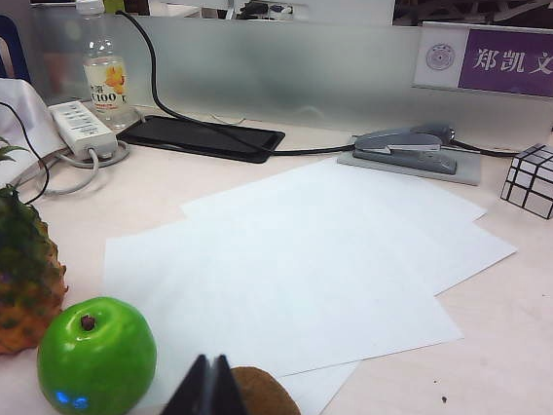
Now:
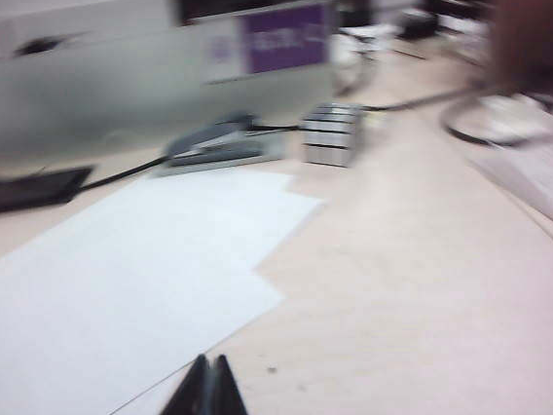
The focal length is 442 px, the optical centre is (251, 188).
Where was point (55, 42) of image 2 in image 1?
[278, 8]
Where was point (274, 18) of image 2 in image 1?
[512, 41]
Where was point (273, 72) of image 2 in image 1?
[489, 92]
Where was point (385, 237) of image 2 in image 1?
out of view
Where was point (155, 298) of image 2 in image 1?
[338, 287]
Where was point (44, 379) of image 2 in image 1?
[244, 322]
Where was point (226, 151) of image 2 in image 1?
[416, 159]
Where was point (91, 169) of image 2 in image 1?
[282, 136]
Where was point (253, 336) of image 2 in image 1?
[429, 360]
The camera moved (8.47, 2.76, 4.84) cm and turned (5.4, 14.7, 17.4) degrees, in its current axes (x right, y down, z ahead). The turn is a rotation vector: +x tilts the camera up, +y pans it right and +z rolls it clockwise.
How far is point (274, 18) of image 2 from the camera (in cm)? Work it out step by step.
Same point in image 1: (512, 41)
Lens distortion: small
With the camera's turn undone = (512, 41) rotated by (-5.4, -14.7, -17.4) degrees = (331, 51)
Disparity in x = 331 − 274 = 57 px
Pixels from centre = 331 − 251 = 80 px
Depth = (focal length × move right − pixels from centre × move ahead) / disparity = (442 × 8.47 − 80 × 4.84) / 57 = (3743.74 − 387.2) / 57 = 3356.54 / 57 = 58.9 cm
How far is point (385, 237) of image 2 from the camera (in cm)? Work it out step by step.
Same point in image 1: out of view, so can't triangulate
Estimated depth ≈ 38.3 cm
